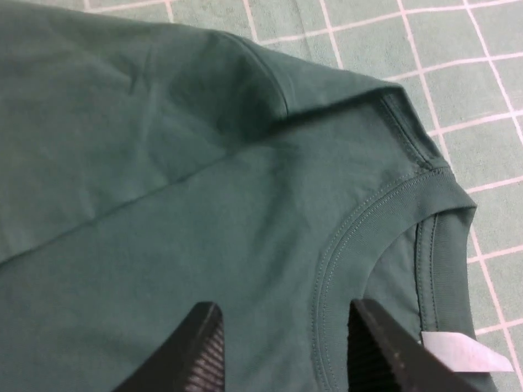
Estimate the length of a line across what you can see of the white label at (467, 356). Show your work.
Physical size ≈ 1.9 cm
Edge pixels: (467, 372), (468, 336)
Apparent size = sqrt((468 - 467)^2 + (372 - 336)^2) = 36 px
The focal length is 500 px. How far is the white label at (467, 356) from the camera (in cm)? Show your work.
Distance from the camera = focal length * physical size / apparent size = 500 * 1.9 / 36 = 26.4 cm
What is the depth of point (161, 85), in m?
0.30
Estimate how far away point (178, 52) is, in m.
0.30
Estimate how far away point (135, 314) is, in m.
0.27
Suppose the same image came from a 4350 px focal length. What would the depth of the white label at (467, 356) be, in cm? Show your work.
Distance from the camera = focal length * physical size / apparent size = 4350 * 1.9 / 36 = 229.6 cm
